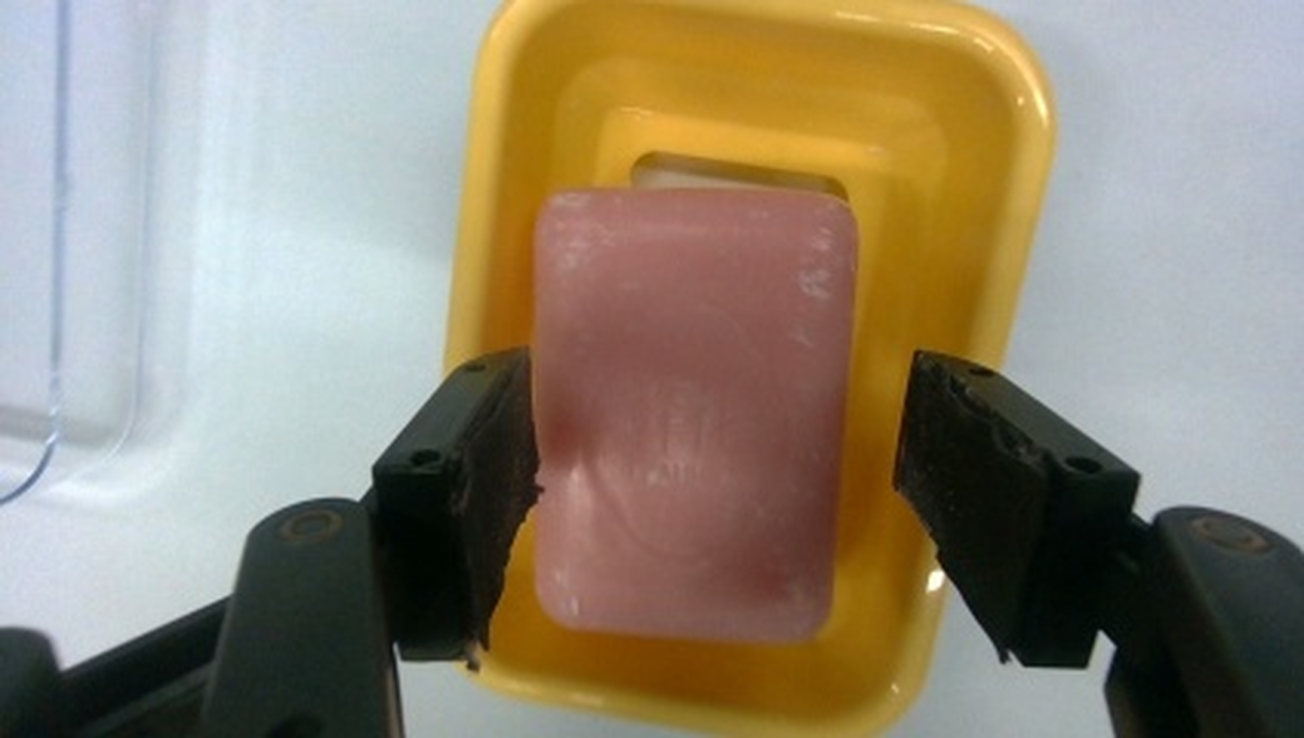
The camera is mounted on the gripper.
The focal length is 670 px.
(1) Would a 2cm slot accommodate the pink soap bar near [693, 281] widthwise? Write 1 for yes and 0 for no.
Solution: 0
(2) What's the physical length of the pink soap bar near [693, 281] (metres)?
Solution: 0.064m
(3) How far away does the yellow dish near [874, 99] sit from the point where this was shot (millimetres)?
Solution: 119mm
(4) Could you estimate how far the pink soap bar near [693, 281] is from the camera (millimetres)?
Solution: 89mm
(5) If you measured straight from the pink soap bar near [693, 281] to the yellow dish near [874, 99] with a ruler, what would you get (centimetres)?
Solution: 5.9cm
